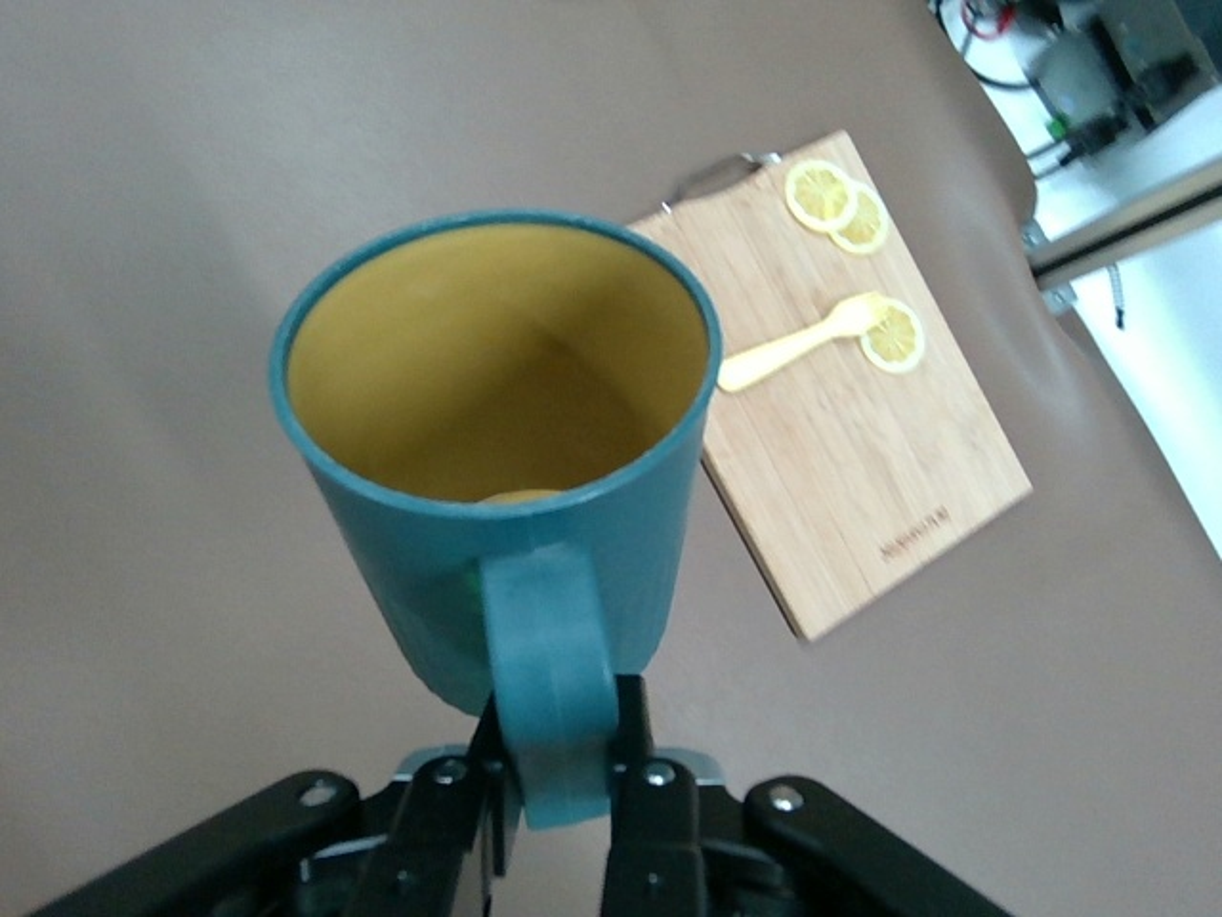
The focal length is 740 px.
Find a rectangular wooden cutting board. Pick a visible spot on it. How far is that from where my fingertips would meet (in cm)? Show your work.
Where the fingertips would meet: pixel (570, 746), depth ≈ 16.4 cm
Rectangular wooden cutting board: pixel (850, 469), depth ≈ 56.3 cm
Ahead = object depth - fingertip depth = 56.3 - 16.4 = 39.9 cm
Right of the fingertips ≈ 18.8 cm
Down from the fingertips ≈ -6.1 cm
Straight-line distance = √(ahead² + right² + down²) = √(39.9² + 18.8² + (-6.1)²) = 44.5 cm
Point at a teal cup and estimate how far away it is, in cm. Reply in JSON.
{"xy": [493, 377], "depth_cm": 18.6}
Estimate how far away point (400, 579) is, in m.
0.133
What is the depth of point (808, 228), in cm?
57.3
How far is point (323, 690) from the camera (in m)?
0.468
